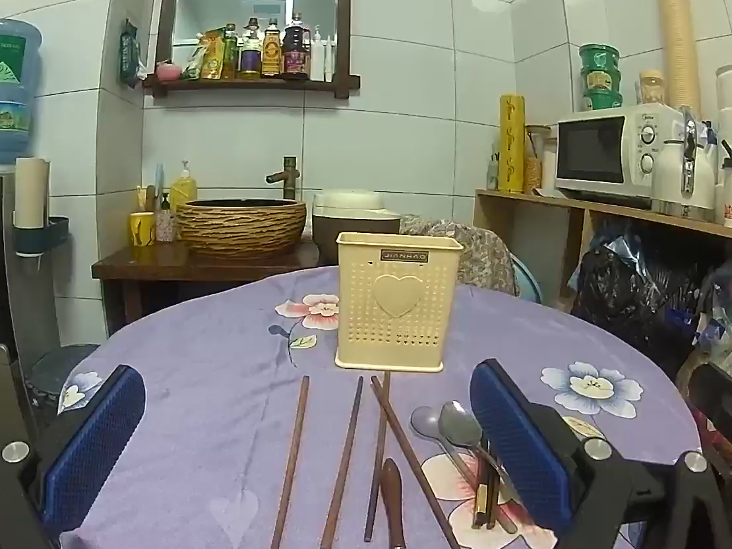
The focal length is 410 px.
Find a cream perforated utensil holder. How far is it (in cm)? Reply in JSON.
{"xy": [396, 282], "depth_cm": 44.0}
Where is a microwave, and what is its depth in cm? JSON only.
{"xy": [609, 151], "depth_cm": 86.1}
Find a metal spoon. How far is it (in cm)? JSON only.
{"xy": [425, 419], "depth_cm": 34.1}
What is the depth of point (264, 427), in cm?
34.6
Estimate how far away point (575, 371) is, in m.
0.422
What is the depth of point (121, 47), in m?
1.028
